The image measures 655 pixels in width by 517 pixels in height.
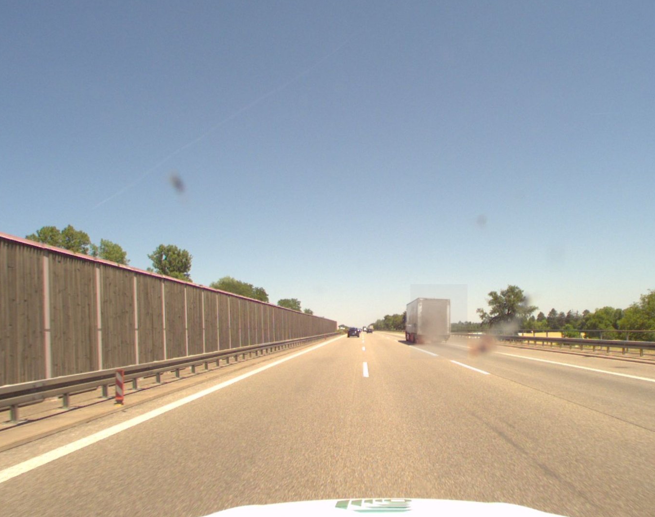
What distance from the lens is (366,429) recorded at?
21.6ft

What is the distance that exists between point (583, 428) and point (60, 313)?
35.4 feet

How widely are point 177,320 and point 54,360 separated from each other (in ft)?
22.7

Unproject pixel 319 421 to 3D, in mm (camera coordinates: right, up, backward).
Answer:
(-118, -2602, -7366)

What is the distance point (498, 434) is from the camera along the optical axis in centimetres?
593

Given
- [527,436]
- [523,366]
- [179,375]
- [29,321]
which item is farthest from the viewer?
[523,366]

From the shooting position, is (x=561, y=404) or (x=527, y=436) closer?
(x=527, y=436)

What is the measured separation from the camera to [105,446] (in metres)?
6.22

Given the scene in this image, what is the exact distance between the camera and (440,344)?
35504mm

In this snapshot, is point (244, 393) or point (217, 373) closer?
point (244, 393)

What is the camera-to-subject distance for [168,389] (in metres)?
11.5

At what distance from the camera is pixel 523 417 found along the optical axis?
6994 millimetres

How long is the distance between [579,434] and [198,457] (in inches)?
193

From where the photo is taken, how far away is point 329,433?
21.1 ft

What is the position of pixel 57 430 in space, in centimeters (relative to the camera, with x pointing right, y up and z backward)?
(-404, -258, -718)

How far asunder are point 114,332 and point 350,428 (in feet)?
29.4

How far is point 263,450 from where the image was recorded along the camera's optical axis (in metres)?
5.77

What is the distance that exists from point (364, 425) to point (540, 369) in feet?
33.8

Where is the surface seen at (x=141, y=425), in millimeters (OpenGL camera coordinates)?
(-2969, -2680, -7586)

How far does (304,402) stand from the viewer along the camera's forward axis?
30.4 feet

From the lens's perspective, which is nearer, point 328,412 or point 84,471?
point 84,471

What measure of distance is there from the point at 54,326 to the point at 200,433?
5.82 metres

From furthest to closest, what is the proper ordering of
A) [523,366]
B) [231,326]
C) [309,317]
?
[309,317] > [231,326] > [523,366]
